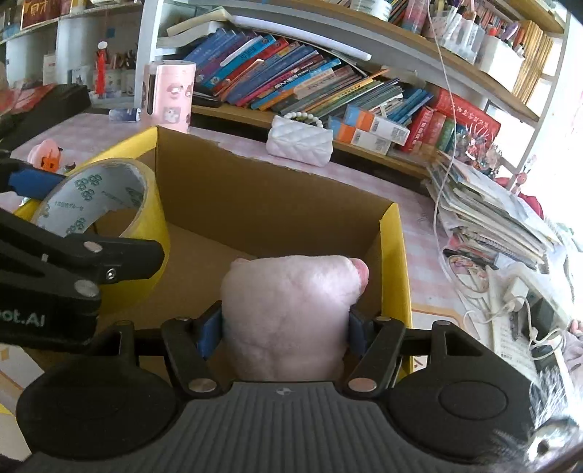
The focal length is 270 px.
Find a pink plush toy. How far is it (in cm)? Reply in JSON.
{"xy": [287, 302], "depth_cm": 10.6}
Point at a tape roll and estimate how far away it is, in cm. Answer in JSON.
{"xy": [152, 204], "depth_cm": 12.4}
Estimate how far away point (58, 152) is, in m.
0.300
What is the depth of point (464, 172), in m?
0.391
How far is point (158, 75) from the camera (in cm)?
31.2
